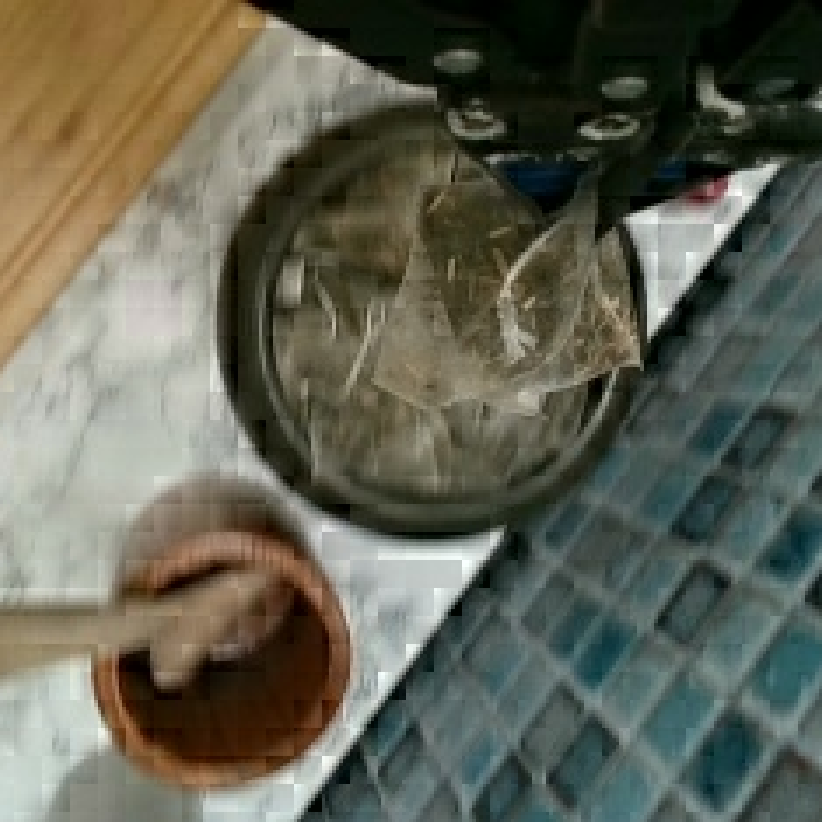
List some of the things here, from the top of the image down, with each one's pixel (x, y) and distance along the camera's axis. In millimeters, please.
dark round pot: [260, 243], 375 mm
terracotta cup: [250, 715], 423 mm

